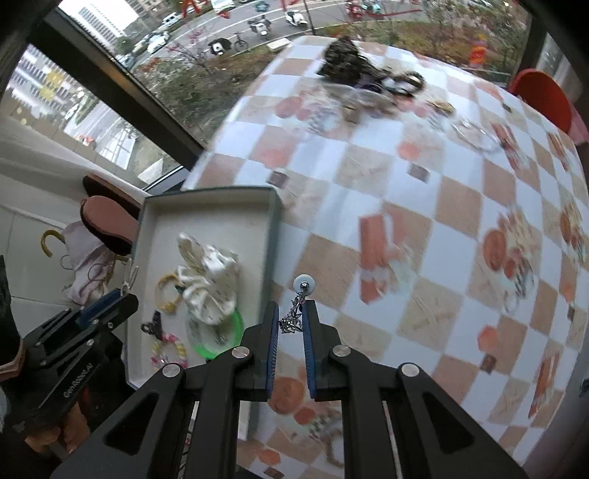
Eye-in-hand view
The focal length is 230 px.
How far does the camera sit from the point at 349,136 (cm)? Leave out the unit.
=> 26.5
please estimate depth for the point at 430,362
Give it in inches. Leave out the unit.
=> 7.3
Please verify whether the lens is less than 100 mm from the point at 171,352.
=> no
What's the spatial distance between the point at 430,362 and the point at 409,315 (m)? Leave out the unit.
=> 0.061
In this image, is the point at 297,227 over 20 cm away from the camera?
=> yes
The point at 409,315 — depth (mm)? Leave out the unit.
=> 204
